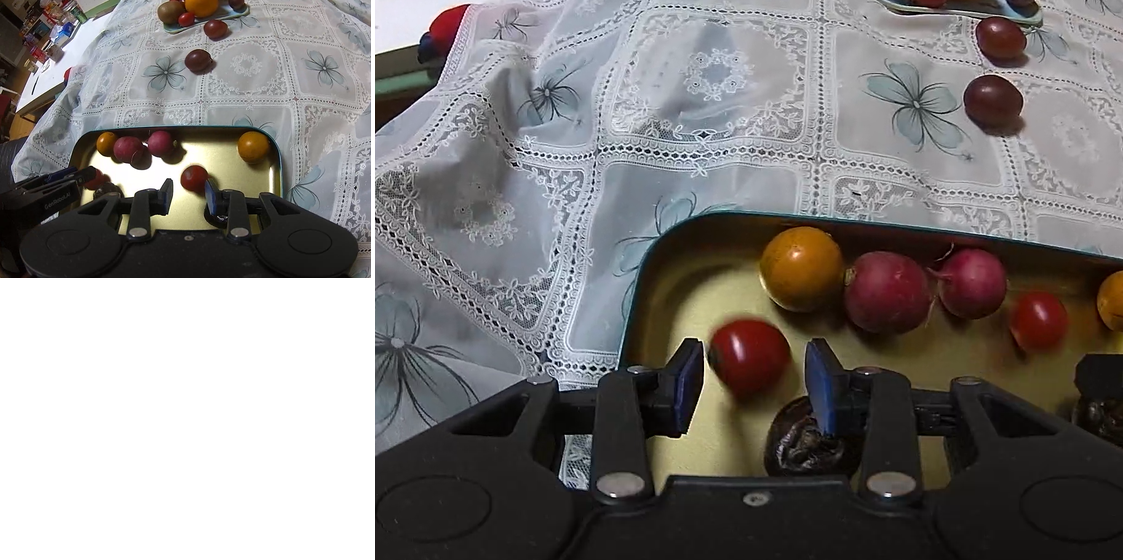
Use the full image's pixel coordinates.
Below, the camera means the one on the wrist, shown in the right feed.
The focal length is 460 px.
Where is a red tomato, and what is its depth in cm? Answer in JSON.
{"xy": [750, 356], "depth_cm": 17.9}
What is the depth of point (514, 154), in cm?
27.0
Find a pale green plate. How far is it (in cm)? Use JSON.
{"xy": [901, 3], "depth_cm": 33.5}
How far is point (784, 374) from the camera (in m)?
0.204
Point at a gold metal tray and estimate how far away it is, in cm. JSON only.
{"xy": [686, 297], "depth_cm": 21.7}
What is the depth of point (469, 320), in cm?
18.0
